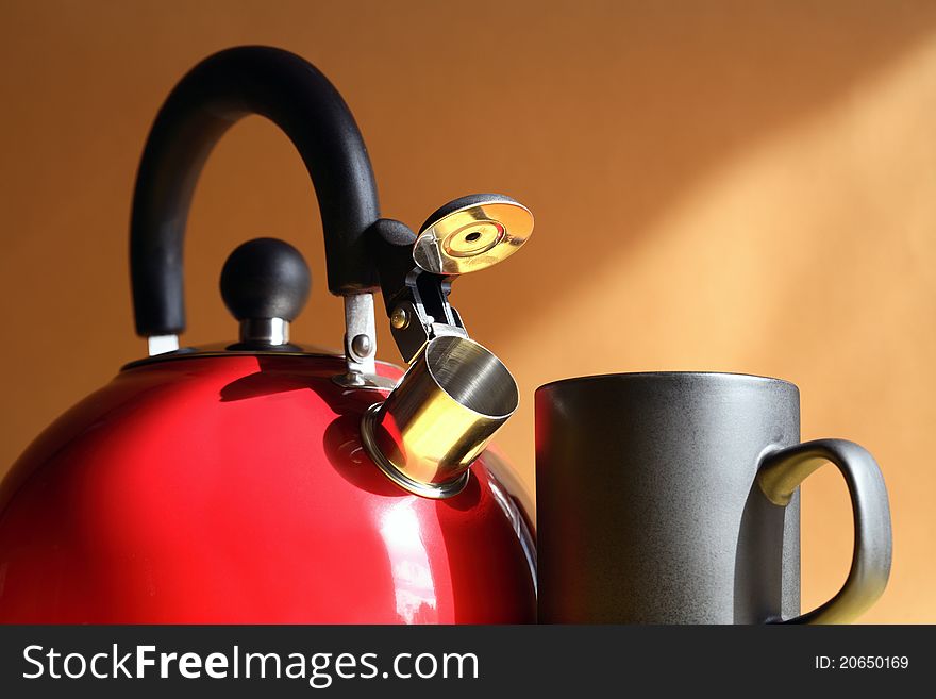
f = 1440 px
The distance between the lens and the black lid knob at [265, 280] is 54.5 centimeters.
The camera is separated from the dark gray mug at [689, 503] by 42.6 centimeters.
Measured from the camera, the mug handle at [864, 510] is 41.0 centimeters away.
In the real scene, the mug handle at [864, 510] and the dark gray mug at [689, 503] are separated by 5.0 centimeters, point to point.
